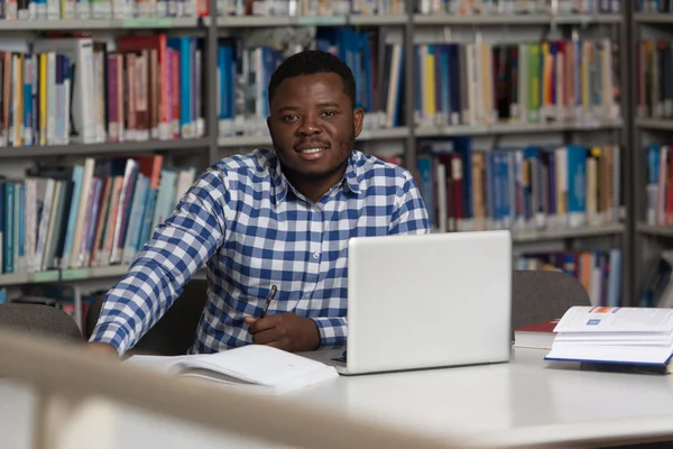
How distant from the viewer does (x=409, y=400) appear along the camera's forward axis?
2.42m

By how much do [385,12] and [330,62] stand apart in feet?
7.77

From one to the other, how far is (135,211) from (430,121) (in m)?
1.39

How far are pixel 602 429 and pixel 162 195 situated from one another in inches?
119

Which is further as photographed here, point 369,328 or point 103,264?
point 103,264

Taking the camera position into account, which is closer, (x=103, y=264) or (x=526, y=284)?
(x=526, y=284)

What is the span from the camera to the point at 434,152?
608cm

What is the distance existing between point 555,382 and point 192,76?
2806mm

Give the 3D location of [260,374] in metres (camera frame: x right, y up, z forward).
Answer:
(-0.11, -0.22, 2.44)

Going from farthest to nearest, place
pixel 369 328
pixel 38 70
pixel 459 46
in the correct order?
pixel 459 46
pixel 38 70
pixel 369 328

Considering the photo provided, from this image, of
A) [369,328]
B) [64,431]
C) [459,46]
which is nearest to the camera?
[64,431]

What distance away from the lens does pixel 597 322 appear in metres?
2.75

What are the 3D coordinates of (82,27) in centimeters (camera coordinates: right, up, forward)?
(-75, 58, 486)

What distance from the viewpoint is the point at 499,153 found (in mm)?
6135

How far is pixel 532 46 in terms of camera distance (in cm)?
617

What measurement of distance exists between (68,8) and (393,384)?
2.62 meters

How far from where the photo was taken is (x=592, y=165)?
6.44 meters

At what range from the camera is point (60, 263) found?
4805mm

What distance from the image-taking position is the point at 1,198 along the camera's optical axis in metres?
4.70

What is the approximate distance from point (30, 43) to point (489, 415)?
10.5 feet

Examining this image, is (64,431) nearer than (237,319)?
Yes

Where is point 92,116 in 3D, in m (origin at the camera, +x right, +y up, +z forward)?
(-0.73, 0.32, 4.90)

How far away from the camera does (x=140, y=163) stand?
505 centimetres
